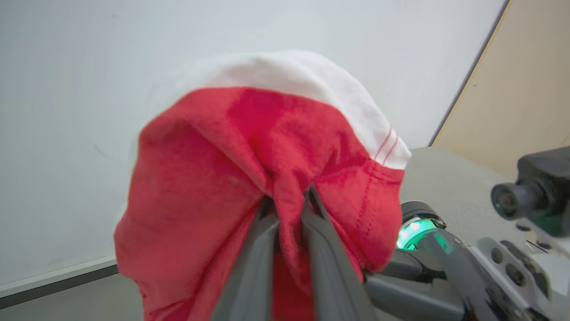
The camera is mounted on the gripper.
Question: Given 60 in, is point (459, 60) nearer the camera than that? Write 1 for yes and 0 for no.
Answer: 1

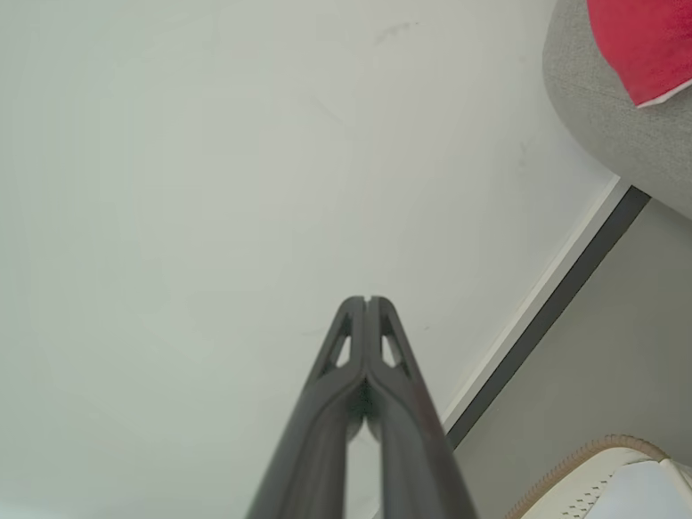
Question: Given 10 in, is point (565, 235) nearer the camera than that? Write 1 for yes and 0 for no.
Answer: 0

